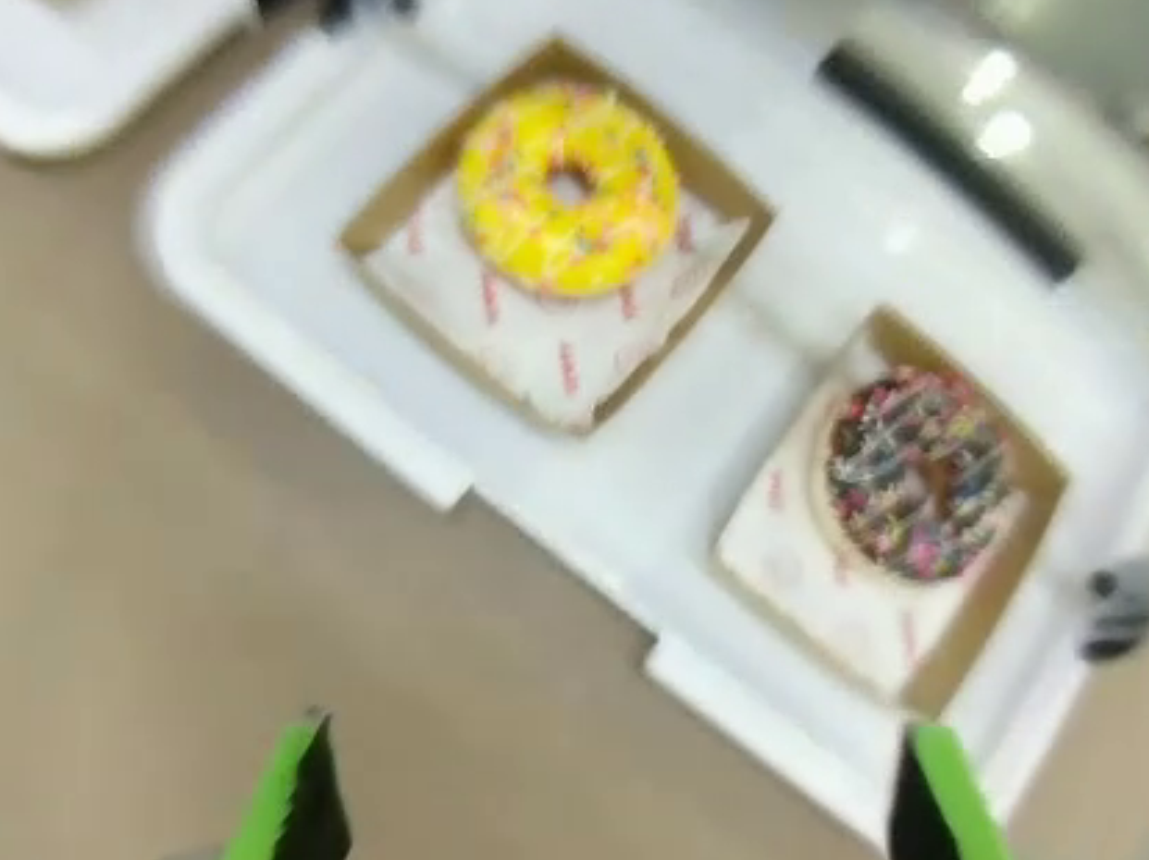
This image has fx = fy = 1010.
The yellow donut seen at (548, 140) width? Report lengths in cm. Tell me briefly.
About 9.4 cm across.
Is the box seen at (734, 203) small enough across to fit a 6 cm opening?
nope
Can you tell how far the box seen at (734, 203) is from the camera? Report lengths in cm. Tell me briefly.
Estimated at 43.6 cm.
